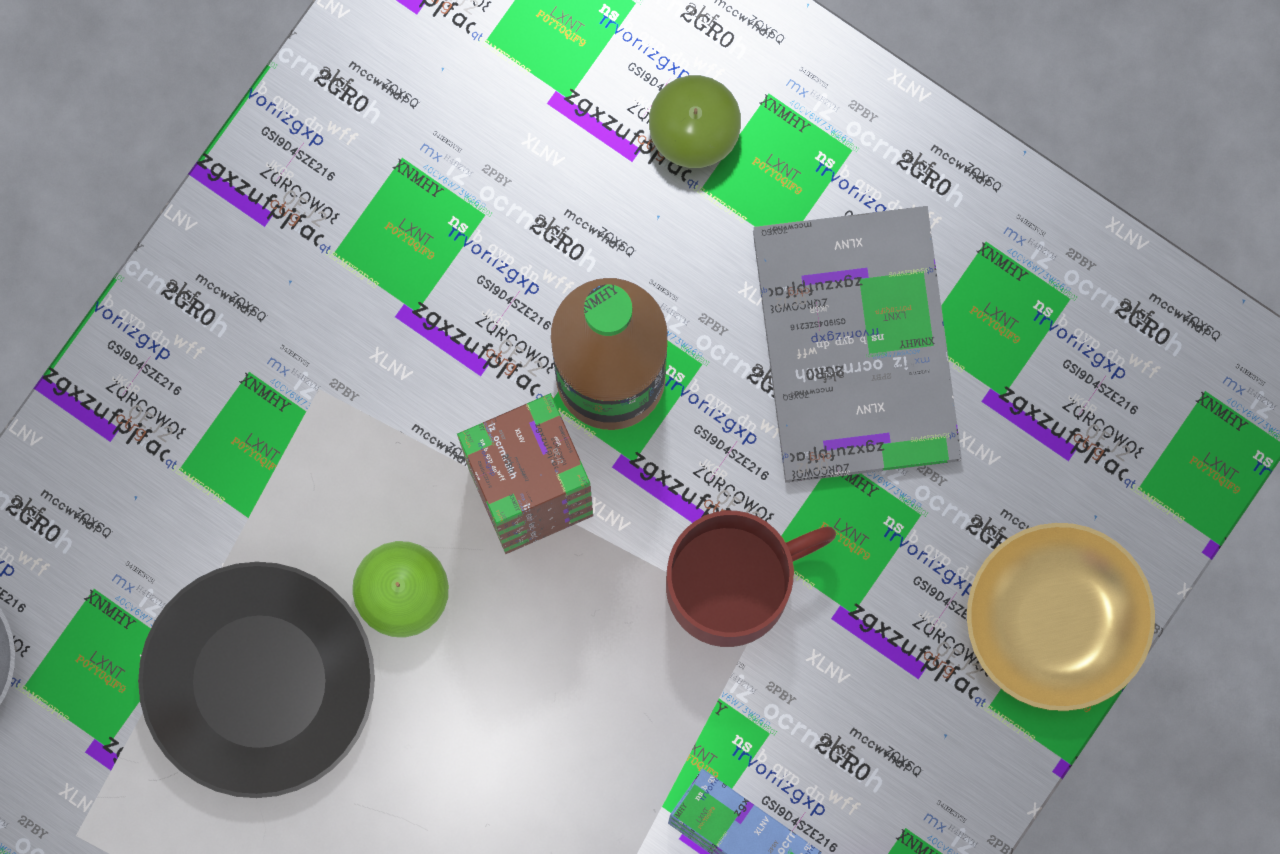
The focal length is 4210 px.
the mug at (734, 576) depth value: 2.9 meters
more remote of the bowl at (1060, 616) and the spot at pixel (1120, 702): the spot at pixel (1120, 702)
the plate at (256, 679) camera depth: 2.9 meters
